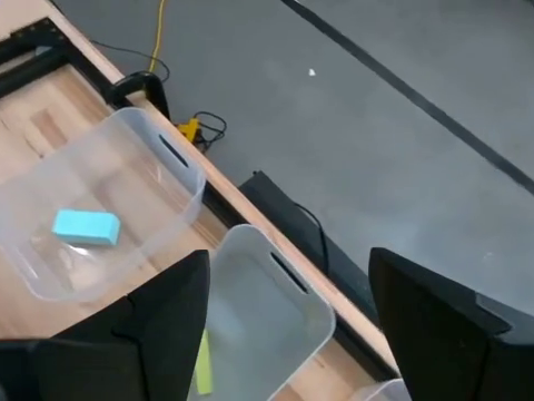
### In standard pixel coordinates, does the lime green bar have a smaller x-coordinate than the light blue block near <82, 227>?
no

### A person facing the same way as the camera: which side of the lime green bar is the light blue block near <82, 227> on for them, left or right?
left

